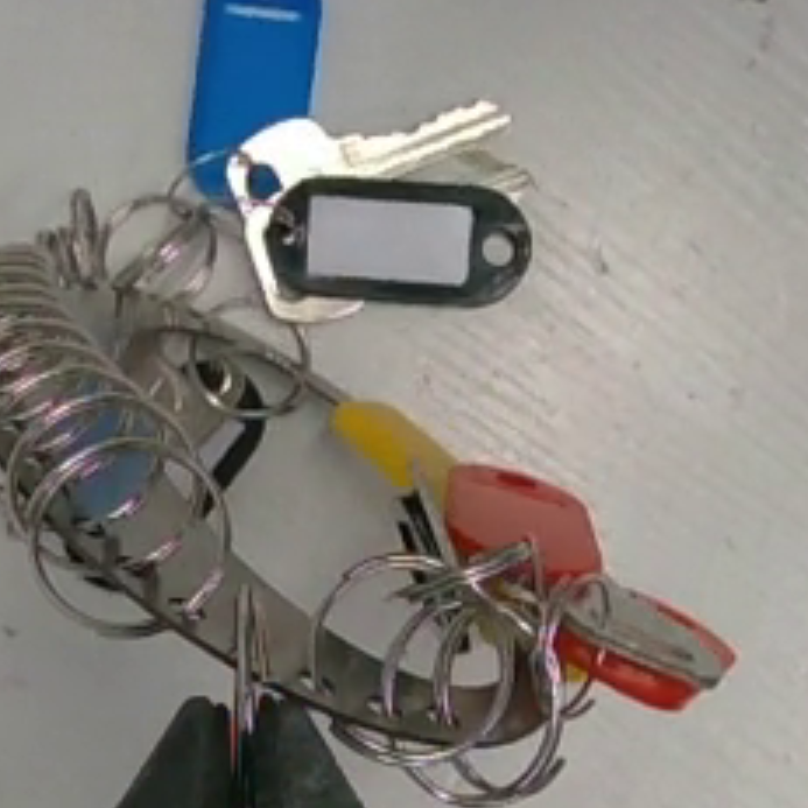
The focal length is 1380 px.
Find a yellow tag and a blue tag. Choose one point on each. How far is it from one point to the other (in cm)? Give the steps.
Yellow tag: pixel (379, 435), depth ≈ 24.6 cm
Blue tag: pixel (264, 1), depth ≈ 25.5 cm
Difference across the image ≈ 8.4 cm
Depth difference = 25.5 - 24.6 = 0.9 cm
Straight-line distance = √(difference across the image² + depth difference²) = √(8.4² + 0.9²) = 8.4 cm
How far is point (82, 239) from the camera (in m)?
0.254
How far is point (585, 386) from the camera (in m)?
0.254
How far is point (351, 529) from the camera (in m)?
0.258
